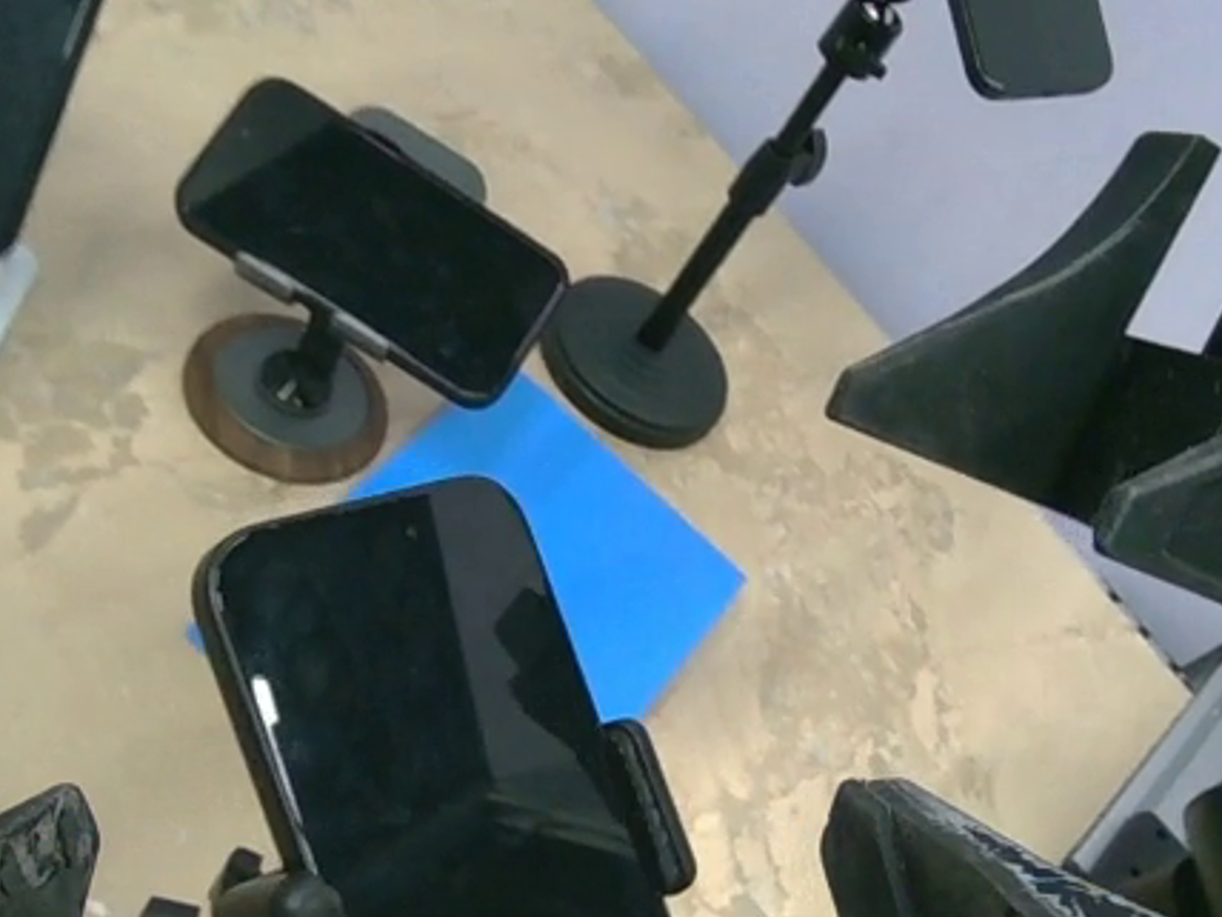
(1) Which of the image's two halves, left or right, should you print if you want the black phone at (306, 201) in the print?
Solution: left
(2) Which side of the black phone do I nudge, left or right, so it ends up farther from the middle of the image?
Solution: right
